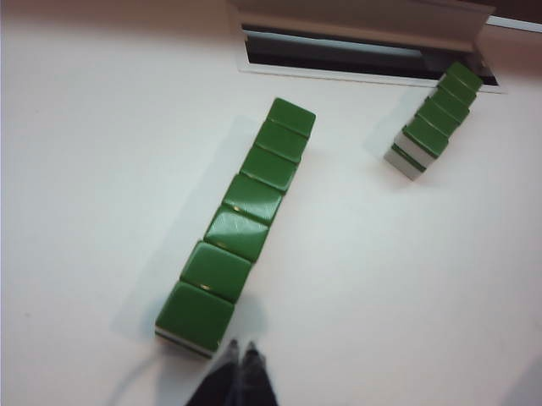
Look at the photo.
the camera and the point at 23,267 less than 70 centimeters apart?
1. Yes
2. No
1
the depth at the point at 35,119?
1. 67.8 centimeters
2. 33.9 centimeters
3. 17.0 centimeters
2
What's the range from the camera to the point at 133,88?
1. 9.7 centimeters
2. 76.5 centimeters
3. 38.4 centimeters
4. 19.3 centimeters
3
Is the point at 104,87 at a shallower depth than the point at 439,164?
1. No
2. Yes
2
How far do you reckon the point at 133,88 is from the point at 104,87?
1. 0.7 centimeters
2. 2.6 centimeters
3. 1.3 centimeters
2
